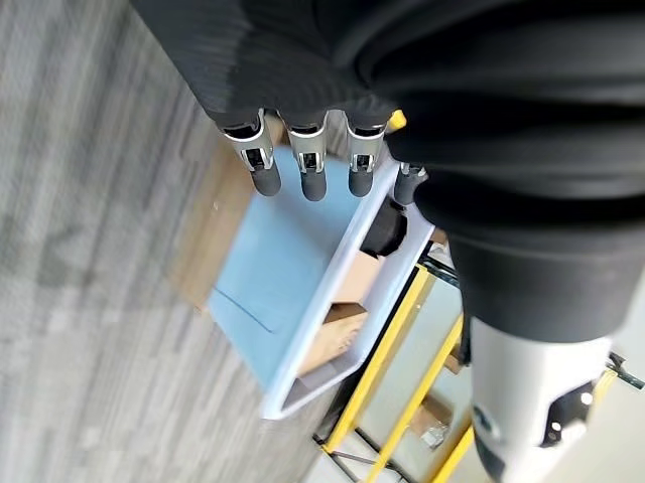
> which of the spot at (351, 235) and the spot at (116, 396) does the camera see from farther away
the spot at (116, 396)
> which of the spot at (332, 379) and the spot at (178, 127) does the camera see from farther away
the spot at (332, 379)
> which of the spot at (112, 77) and the spot at (420, 114) does the camera see from farther away
the spot at (112, 77)
> What's the camera's distance to the spot at (48, 64), in cm?
39.4 cm
